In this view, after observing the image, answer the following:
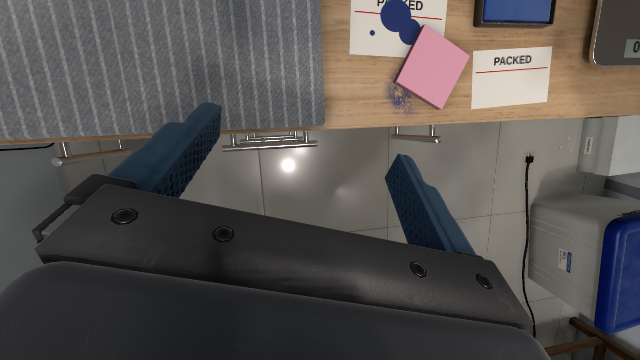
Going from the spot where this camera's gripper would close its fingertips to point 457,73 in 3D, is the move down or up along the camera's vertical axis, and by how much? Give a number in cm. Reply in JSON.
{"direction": "up", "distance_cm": 11.9}

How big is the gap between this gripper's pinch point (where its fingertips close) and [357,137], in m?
1.038

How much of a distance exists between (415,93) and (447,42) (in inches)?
2.89

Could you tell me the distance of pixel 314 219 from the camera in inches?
47.31

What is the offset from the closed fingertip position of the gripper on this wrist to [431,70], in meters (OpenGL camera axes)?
(0.149, 0.120, -0.172)

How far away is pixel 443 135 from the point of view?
1233 mm

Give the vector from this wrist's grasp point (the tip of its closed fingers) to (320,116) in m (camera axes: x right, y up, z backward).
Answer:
(0.006, 0.056, -0.152)

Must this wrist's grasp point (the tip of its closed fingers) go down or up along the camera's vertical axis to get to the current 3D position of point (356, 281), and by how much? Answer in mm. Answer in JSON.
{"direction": "down", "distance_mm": 45}

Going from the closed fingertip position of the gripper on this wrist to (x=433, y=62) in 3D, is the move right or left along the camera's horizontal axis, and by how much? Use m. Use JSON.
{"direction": "right", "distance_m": 0.151}

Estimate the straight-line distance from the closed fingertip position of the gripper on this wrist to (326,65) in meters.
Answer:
0.199

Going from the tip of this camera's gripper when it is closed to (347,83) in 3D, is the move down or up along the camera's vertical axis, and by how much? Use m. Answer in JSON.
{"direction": "up", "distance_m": 0.101}

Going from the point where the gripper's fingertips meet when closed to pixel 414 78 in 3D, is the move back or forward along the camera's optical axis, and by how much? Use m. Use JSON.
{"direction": "forward", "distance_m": 0.170}

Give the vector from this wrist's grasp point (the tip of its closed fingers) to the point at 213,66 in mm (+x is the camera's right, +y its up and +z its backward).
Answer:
(-110, 102, -121)

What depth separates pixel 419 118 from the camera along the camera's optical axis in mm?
345

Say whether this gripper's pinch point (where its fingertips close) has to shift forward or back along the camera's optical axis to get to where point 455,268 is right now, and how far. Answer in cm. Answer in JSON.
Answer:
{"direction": "back", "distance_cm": 8.0}

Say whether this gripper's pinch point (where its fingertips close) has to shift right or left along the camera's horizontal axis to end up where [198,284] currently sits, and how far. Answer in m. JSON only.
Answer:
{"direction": "left", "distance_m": 0.018}

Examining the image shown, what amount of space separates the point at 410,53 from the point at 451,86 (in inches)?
2.85

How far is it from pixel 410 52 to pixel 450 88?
0.240 ft

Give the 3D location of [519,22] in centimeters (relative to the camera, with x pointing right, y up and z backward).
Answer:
(26.5, 20.9, -33.3)

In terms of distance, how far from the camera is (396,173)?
0.150 metres
